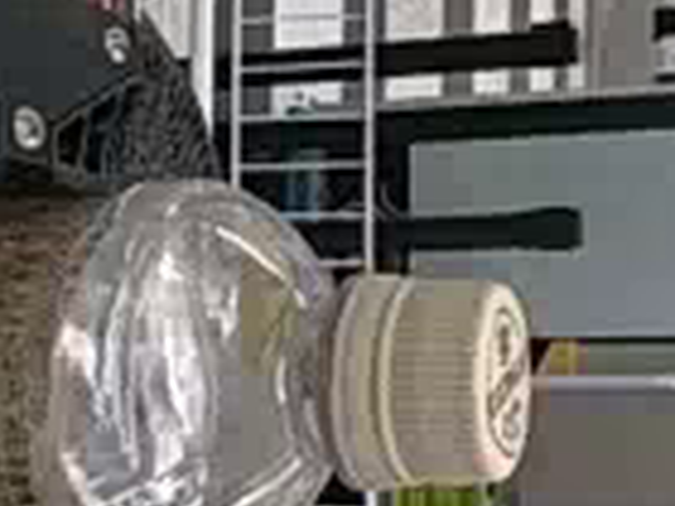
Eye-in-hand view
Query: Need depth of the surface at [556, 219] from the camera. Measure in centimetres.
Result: 173.4 cm.
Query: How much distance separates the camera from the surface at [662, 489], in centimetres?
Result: Close to 203.1 cm.
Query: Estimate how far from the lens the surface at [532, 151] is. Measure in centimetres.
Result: Its depth is about 233.0 cm.
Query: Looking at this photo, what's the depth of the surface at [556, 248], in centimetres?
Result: Roughly 174.3 cm from the viewpoint.
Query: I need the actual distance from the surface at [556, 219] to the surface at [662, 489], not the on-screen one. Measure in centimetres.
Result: My estimate is 68.0 cm.
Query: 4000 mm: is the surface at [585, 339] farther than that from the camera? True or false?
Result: false
